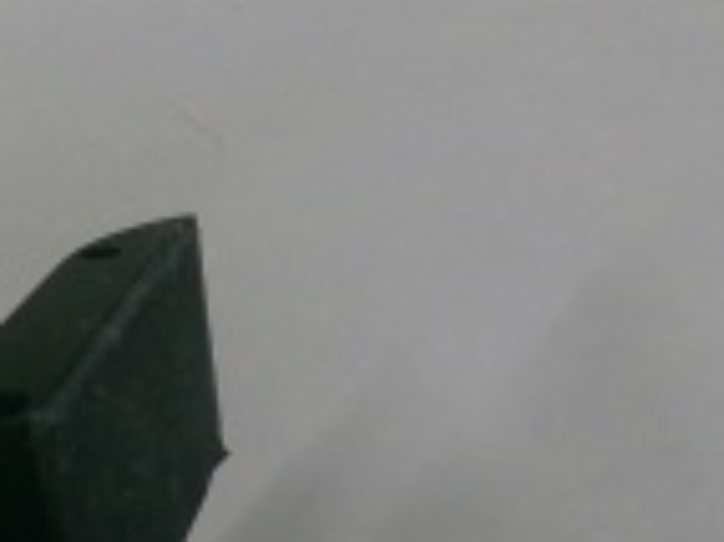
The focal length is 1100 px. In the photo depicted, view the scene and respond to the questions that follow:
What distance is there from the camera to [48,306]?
0.089 metres

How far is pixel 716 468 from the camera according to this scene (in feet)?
0.429

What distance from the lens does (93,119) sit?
6.30 inches

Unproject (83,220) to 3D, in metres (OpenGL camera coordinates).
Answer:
(-0.036, 0.006, -0.150)

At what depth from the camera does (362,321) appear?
0.466 feet

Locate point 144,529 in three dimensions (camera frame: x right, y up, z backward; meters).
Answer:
(-0.017, -0.020, -0.088)

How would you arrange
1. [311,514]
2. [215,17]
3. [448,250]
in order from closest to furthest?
[311,514] < [448,250] < [215,17]

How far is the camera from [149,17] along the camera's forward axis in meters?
0.171

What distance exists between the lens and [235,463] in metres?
0.131

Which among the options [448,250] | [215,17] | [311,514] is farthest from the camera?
[215,17]

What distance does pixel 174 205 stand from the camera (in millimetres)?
152

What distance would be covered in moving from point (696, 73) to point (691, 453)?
0.064 m

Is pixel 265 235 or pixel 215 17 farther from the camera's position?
pixel 215 17

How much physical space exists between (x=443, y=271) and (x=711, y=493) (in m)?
0.045

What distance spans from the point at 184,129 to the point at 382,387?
1.94 inches

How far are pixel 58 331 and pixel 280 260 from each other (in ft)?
0.212

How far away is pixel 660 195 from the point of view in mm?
154

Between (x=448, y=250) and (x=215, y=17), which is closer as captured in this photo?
(x=448, y=250)

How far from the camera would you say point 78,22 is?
0.171m

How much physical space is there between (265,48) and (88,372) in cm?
9.8

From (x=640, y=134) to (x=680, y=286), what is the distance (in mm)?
27

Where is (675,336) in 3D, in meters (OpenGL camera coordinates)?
(0.041, -0.009, -0.141)

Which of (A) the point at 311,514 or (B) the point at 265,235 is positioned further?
(B) the point at 265,235
